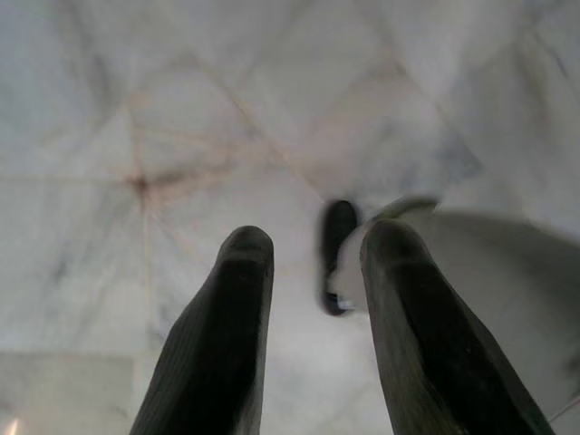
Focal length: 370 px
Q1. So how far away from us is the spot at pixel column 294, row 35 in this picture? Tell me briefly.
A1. From the lens, the spot at pixel column 294, row 35 is about 0.621 m away.

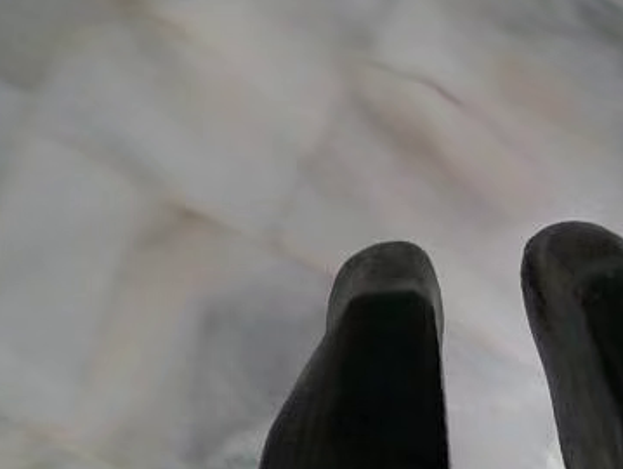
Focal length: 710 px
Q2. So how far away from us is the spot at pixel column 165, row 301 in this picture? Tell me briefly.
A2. From the lens, the spot at pixel column 165, row 301 is about 0.684 m away.

